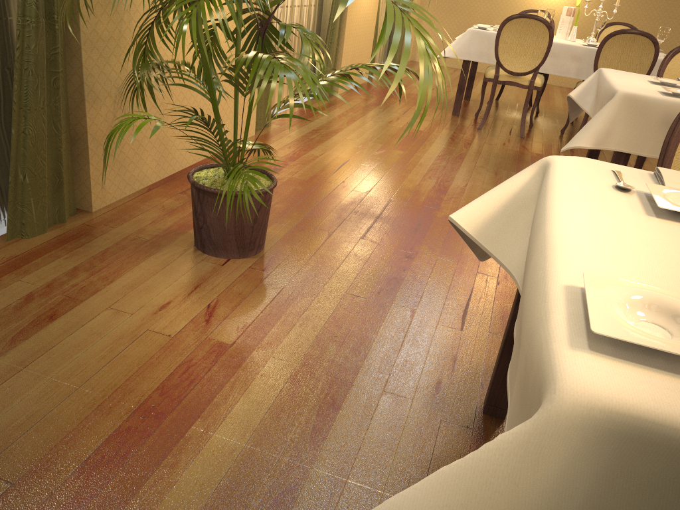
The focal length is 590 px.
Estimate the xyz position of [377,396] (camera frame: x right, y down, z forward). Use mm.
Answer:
(108, 407, 1697)

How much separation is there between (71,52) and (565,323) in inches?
88.6

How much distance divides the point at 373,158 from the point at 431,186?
541mm

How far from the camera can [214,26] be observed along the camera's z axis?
1594 mm

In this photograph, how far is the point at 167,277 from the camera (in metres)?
2.15

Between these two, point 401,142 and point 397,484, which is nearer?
point 397,484

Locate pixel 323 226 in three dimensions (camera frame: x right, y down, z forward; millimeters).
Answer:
(-76, -135, 2754)

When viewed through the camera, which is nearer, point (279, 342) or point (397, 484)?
point (397, 484)

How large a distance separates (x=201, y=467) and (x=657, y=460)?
1.08 meters

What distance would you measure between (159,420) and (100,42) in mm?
1616

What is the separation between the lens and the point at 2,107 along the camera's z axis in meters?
2.21

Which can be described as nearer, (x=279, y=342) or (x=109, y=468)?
(x=109, y=468)

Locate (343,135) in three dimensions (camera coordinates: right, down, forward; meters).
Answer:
(0.03, -0.87, 4.28)

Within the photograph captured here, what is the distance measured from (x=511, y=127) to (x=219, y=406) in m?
4.44

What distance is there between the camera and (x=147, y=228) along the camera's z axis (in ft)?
8.20

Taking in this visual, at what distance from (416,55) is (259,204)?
23.1 ft

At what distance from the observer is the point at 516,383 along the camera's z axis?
31.5 inches

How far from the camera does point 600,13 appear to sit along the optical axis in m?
5.24

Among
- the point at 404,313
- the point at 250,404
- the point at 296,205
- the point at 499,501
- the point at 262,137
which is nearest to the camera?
the point at 499,501

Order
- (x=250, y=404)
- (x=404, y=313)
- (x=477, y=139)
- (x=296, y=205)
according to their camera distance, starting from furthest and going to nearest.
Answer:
(x=477, y=139) > (x=296, y=205) > (x=404, y=313) > (x=250, y=404)

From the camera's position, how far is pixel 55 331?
1781 millimetres

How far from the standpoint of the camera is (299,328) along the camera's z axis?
1959 mm

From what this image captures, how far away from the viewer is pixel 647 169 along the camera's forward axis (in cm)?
451
